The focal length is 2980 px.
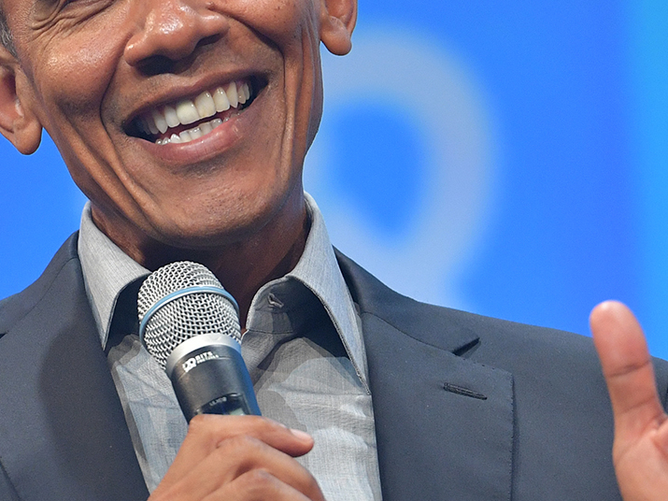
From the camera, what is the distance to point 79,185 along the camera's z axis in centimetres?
383

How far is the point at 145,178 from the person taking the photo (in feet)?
11.8

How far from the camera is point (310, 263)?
3870mm

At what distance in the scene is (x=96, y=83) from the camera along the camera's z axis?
3572 millimetres

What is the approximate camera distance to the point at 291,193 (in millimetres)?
3774

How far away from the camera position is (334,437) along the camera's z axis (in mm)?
3711

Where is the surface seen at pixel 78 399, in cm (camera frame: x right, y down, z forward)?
(-30, 18, 353)

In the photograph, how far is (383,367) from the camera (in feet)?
12.5

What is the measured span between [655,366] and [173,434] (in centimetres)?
80

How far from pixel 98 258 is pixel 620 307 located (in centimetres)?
120

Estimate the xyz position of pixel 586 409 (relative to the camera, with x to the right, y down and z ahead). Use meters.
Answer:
(0.33, 0.21, 3.88)

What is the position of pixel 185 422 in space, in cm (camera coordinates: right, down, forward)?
(-18, 21, 365)

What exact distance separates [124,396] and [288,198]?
0.33 m

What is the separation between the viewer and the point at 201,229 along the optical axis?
3.56m

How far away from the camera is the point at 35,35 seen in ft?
12.1

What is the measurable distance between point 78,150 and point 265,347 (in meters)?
0.37

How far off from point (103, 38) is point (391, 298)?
762mm

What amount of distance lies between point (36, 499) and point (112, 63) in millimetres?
543
